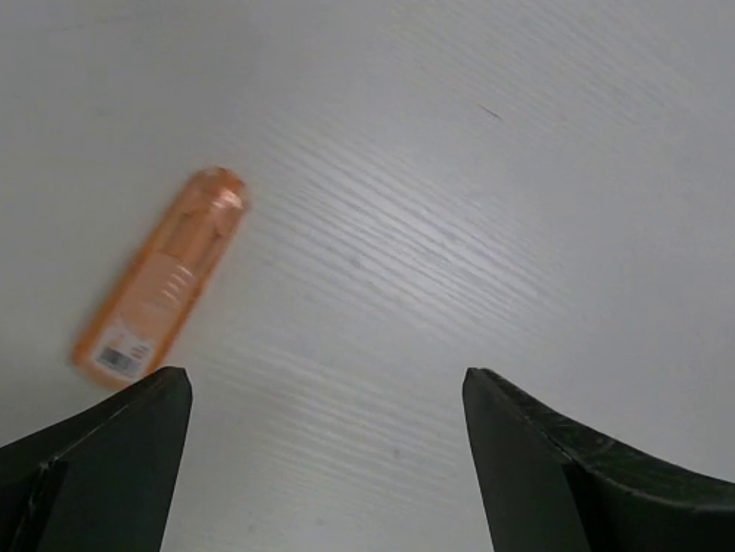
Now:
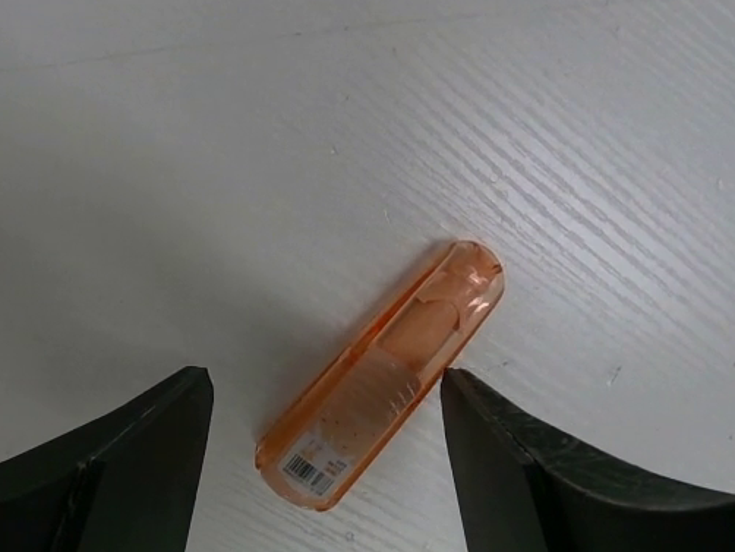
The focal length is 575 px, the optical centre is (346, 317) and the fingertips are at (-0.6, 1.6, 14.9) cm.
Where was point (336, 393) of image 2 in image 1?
[129, 292]
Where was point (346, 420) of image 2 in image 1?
[141, 311]
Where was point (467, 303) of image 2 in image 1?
[223, 212]
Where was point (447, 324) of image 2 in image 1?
[210, 229]
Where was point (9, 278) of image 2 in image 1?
out of view
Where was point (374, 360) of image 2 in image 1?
[157, 263]
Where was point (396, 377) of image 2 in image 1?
[176, 273]
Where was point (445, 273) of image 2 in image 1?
[200, 191]
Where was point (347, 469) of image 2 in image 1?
[150, 352]
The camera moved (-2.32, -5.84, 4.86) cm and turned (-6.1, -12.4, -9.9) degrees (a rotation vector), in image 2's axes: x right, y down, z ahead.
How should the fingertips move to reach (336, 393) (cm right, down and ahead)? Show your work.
Match in image 1: (129, 292)
Lens distortion: small
Without the rotation = (129, 292) rotated by (6.1, 12.4, 9.9) degrees = (272, 208)
Shift in y = 208 - 393 = -185 px
Pixels from centre = 208 - 317 = -109 px
Depth = (focal length * move down - pixels from centre * move ahead) / shift = (575 * (-5.84) - (-109) * 4.86) / (-185) = (-3358 - (-529.74)) / (-185) = -2828.26 / (-185) = 15.3 cm
Right of the camera = (x - centre x) * depth / focal length = (336 - 346) * 15.3 / 575 = -0.3 cm
Down from the camera = (y - centre y) * depth / focal length = (393 - 317) * 15.3 / 575 = 2.0 cm
Offset = (right, down, depth) - fingertips = (-0.3, 2.0, 15.3) - (-0.6, 1.6, 14.9) = (0.3, 0.4, 0.4) cm
Between the fingers? yes
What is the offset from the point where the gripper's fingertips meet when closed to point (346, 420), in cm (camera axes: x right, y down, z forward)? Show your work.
Match in image 1: (141, 311)
Lens distortion: small
Without the rotation = (141, 311) rotated by (6.1, 12.4, 9.9) degrees = (280, 228)
Shift in y = 228 - 420 = -192 px
Pixels from centre = 228 - 317 = -89 px
Depth = (focal length * move down - pixels from centre * move ahead) / shift = (575 * (-5.84) - (-89) * 4.86) / (-192) = (-3358 - (-432.54)) / (-192) = -2925.46 / (-192) = 15.2 cm
Right of the camera = (x - centre x) * depth / focal length = (346 - 346) * 15.2 / 575 = 0.0 cm
Down from the camera = (y - centre y) * depth / focal length = (420 - 317) * 15.2 / 575 = 2.7 cm
Offset = (right, down, depth) - fingertips = (0.0, 2.7, 15.2) - (-0.6, 1.6, 14.9) = (0.6, 1.1, 0.3) cm
Between the fingers? yes
